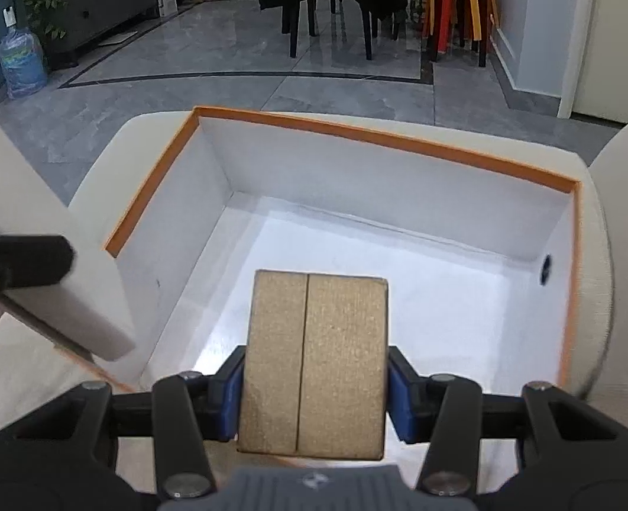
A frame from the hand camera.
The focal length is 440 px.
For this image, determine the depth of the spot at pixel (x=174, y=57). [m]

About 2.26m.

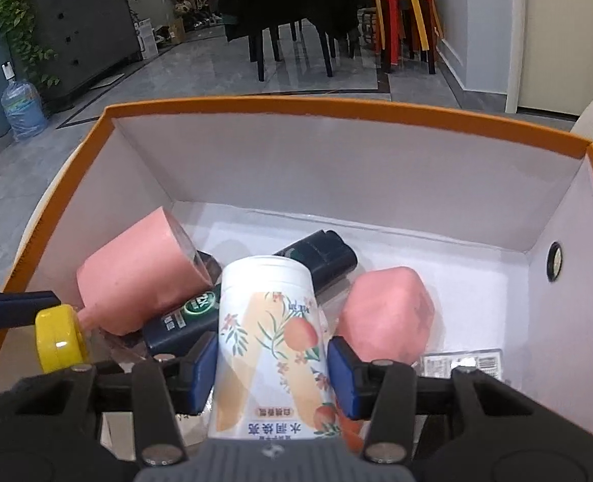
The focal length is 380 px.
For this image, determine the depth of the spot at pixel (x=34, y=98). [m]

About 2.04m.

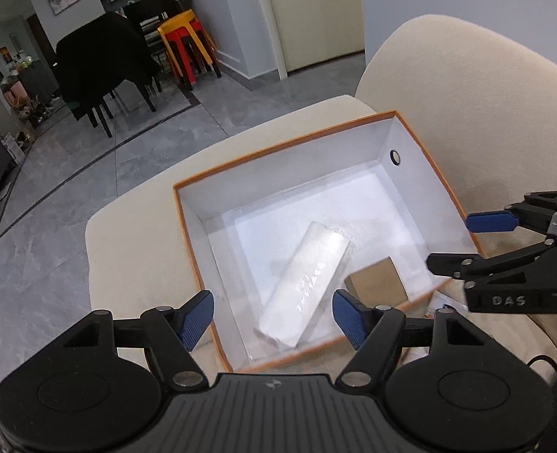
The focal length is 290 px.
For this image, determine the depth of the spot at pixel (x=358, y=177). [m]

About 0.42m.

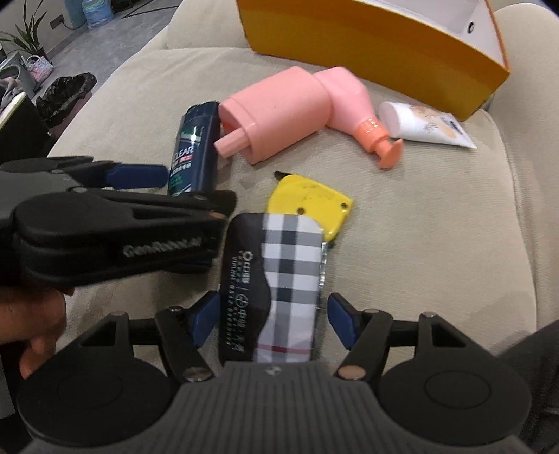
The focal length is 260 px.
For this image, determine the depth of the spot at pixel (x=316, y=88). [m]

About 0.18m.

